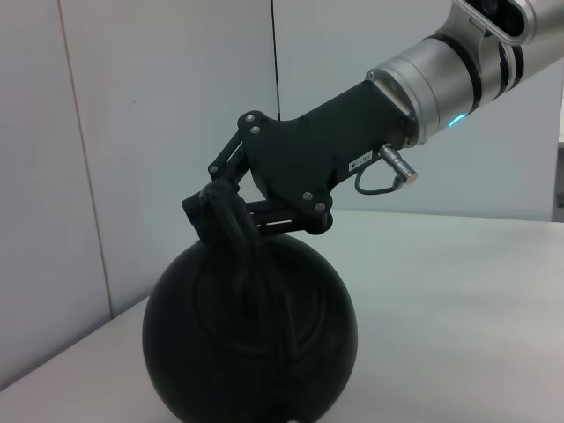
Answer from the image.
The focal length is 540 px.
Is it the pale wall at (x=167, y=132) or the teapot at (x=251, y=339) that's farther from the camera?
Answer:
It would be the pale wall.
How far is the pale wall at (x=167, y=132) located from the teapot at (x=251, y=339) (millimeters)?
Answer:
I get 383 mm.
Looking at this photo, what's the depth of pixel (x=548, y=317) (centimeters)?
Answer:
I'd estimate 48.4 cm.
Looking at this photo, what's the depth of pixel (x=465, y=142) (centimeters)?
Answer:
It's about 75.3 cm away.
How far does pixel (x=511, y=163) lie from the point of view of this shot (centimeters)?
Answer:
Maybe 73.7 cm.
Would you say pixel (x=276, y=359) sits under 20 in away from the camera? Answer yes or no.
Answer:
yes
